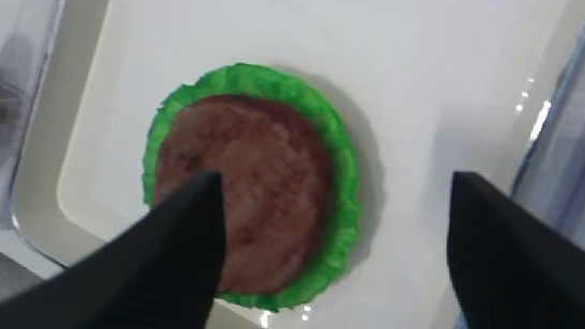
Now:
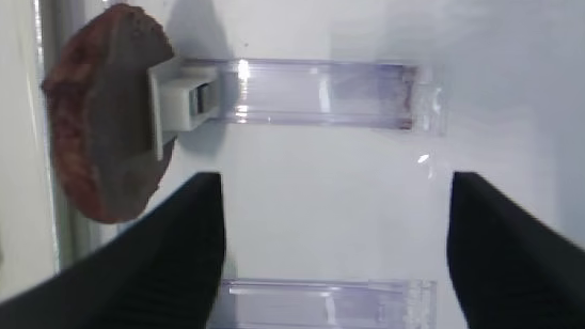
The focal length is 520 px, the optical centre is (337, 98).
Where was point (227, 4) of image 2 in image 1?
out of view
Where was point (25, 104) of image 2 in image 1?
[481, 102]
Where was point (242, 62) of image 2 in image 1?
out of view
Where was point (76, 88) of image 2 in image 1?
out of view
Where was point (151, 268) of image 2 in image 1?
on the gripper
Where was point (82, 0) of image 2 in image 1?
out of view
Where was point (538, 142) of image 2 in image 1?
out of view
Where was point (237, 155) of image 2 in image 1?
out of view
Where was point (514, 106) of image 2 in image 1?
out of view
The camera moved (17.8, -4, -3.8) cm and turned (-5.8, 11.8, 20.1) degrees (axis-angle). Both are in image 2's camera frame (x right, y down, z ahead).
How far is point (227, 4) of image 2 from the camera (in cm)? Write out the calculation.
Same point in image 1: out of view, so can't triangulate
Estimated depth ≈ 26.6 cm
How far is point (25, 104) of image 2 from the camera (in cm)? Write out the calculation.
Same point in image 1: (481, 102)
Lens distortion: small
With the camera's turn undone = (481, 102) rotated by (5.8, -11.8, -20.1) degrees = (357, 21)
Shift in x = 357 − 25 = 332 px
Pixels from centre = 357 − 337 = 20 px
Depth = (focal length × move right − pixels from centre × move ahead) / shift = (520 × 17.8 − 20 × (-3.8)) / 332 = (9256 − (-76)) / 332 = 9332 / 332 = 28.1 cm
